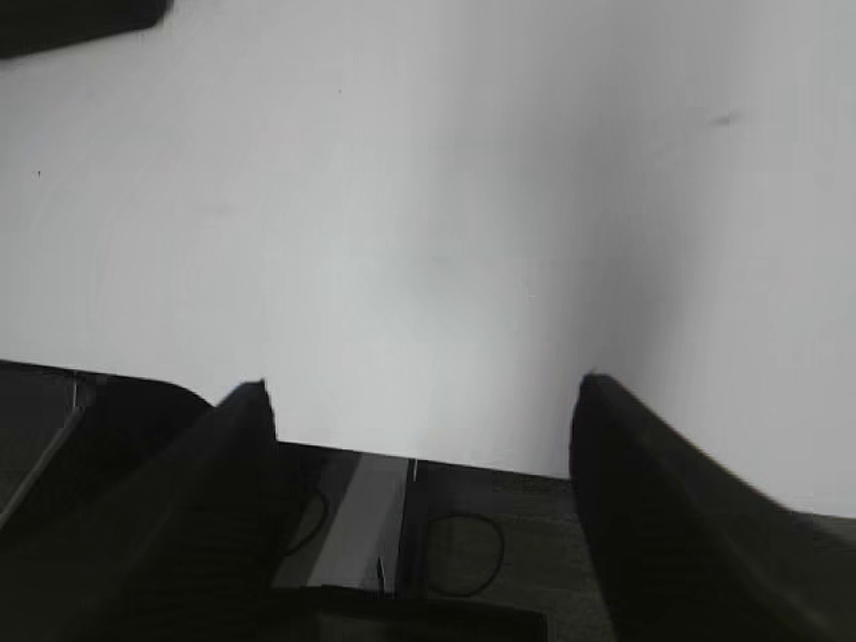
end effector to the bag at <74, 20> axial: 232 mm
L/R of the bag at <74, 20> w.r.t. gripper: left
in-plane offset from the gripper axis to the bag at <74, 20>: left by 155 mm; up by 63 mm
